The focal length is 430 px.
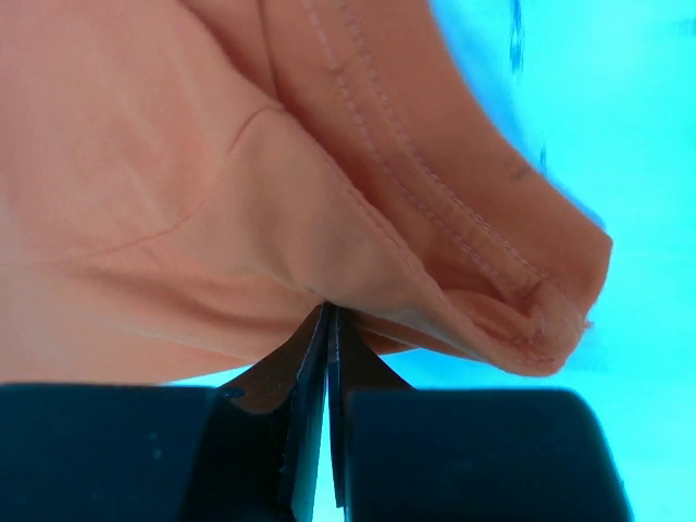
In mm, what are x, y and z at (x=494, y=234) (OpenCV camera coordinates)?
(38, -9, 111)

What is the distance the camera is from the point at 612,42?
88mm

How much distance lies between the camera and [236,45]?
0.368 ft

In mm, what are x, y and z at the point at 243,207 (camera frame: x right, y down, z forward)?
(-33, -19, 132)

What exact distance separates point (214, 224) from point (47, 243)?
9.0cm

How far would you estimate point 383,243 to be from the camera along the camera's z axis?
11.8cm

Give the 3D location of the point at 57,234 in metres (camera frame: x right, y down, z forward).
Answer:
(-0.119, -0.014, 0.172)

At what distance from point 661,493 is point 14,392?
7.13 inches

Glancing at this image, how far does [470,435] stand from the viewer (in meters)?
0.033

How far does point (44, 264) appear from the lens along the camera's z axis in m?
0.183

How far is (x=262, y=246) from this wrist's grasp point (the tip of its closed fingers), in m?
0.034

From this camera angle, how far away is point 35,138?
15.5cm

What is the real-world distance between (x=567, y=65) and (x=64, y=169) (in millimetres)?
166

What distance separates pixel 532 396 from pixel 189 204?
0.431ft

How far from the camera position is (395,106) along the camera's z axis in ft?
0.349

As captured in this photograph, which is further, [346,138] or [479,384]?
[479,384]

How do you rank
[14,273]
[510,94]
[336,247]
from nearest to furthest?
[510,94] → [336,247] → [14,273]

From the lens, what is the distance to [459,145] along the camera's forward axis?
10.6cm

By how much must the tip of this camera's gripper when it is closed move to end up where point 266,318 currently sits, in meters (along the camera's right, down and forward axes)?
(-0.023, 0.002, 0.006)

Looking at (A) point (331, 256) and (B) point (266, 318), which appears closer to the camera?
(A) point (331, 256)

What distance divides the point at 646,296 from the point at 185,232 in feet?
0.464

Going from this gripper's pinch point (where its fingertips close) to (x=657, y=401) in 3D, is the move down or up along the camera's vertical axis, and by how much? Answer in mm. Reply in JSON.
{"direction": "down", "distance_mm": 23}

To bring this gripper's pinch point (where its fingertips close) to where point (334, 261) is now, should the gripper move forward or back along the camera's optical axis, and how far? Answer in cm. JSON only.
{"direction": "back", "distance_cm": 2.1}

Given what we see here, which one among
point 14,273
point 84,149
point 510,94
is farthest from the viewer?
point 14,273

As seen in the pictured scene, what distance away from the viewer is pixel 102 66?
131 millimetres

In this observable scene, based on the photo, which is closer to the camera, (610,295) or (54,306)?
(610,295)

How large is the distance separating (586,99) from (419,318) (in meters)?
0.068
